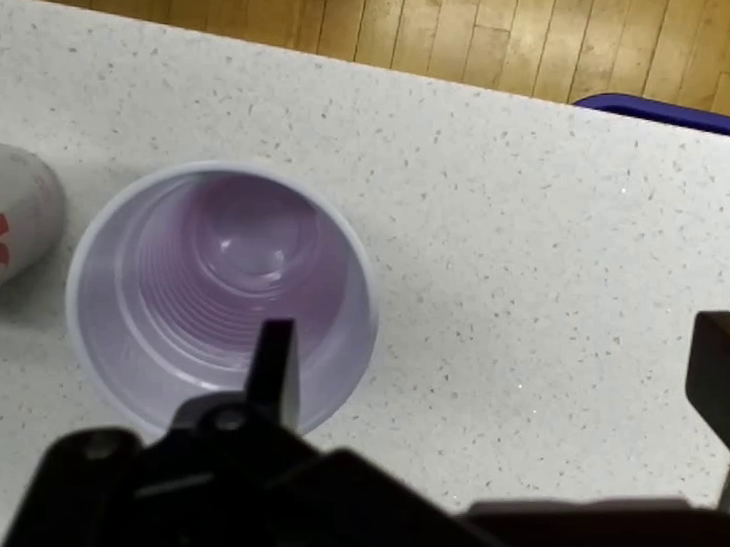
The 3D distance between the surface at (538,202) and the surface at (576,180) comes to 2.0 centimeters.
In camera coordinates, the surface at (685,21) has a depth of 116.0 centimeters.
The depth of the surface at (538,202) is 33.6 centimeters.
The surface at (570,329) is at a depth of 35.2 centimeters.
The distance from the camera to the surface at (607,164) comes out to 33.4 centimeters.
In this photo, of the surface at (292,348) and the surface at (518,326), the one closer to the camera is the surface at (292,348).
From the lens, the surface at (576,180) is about 33.5 centimeters away.
